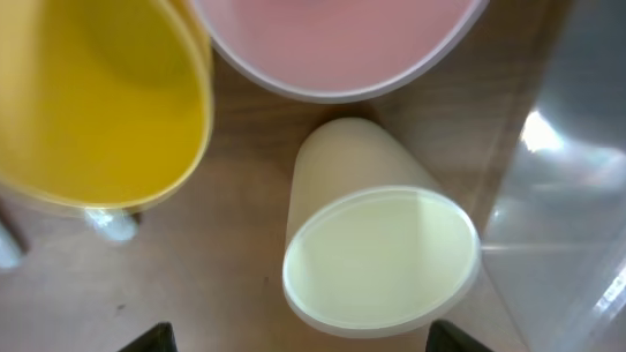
### Would the test x > width / 2 evaluate to true for the yellow cup at (x=104, y=57)?
No.

### If the yellow cup at (x=104, y=57) were pushed a little toward the left edge of the frame, would it get farther from the centre?
Yes.

### Which of the pink cup at (x=330, y=51) or the yellow cup at (x=104, y=57) would a ball rolled straight from the camera at constant speed hit first, if aimed at each in turn?
The pink cup.

